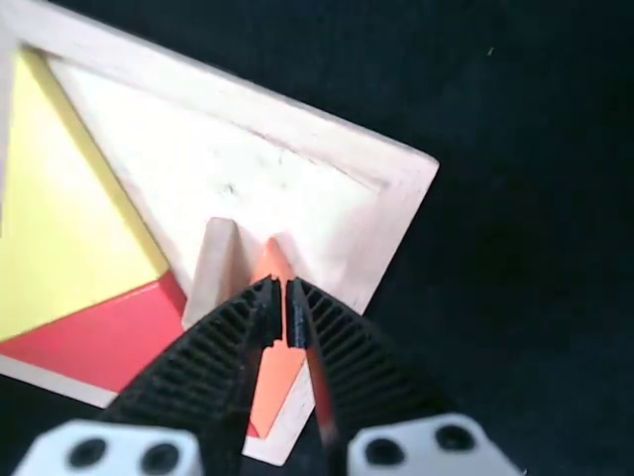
What's the camera depth reading for pixel (196, 385), in cm?
8.9
What's the camera depth reading for pixel (507, 295), in cm?
13.7
What's the camera depth reading for pixel (251, 211), in cm?
13.1
